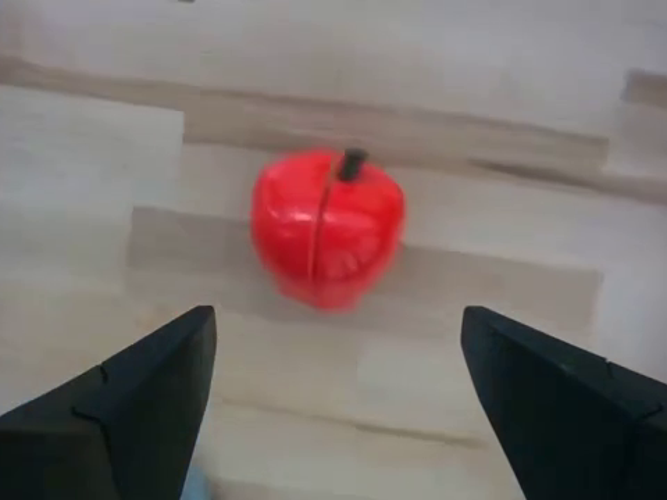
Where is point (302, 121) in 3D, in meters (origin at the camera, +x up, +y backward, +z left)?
(0.055, -0.193, 0.014)

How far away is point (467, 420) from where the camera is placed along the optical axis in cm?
22.5

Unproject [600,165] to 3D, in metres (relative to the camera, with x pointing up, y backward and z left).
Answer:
(0.037, -0.202, -0.116)

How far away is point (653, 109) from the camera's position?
19.8 cm

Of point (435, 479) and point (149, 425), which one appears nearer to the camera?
point (149, 425)

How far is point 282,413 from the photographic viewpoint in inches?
8.69

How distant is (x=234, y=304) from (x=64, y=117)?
11.0cm

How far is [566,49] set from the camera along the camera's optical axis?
0.630 feet

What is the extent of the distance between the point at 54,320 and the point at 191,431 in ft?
0.525

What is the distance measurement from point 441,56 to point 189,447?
174 millimetres

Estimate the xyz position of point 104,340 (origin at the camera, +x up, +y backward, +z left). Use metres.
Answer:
(-0.043, -0.210, 0.109)

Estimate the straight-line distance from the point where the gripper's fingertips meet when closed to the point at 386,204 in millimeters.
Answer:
61

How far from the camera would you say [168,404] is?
74mm

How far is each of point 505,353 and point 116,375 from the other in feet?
0.235

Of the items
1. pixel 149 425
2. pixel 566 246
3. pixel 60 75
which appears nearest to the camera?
pixel 149 425

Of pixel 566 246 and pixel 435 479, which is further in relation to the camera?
pixel 435 479

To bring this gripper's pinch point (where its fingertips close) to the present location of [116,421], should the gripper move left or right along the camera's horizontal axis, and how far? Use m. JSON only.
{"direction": "left", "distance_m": 0.032}

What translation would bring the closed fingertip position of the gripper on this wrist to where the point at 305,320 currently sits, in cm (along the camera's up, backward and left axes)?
(-1.5, -10.2, 1.8)

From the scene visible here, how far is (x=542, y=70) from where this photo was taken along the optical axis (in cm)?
19.3

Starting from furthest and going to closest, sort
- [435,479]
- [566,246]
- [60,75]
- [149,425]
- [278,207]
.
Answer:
[435,479] → [566,246] → [60,75] → [278,207] → [149,425]

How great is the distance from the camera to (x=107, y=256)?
201 mm

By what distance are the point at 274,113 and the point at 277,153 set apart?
0.055 ft

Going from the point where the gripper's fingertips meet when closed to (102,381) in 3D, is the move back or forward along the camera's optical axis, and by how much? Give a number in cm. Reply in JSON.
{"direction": "back", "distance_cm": 4.4}

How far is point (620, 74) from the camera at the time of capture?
0.195m

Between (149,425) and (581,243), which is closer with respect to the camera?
(149,425)

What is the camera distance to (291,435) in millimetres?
223

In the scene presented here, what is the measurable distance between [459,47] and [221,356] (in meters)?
0.172
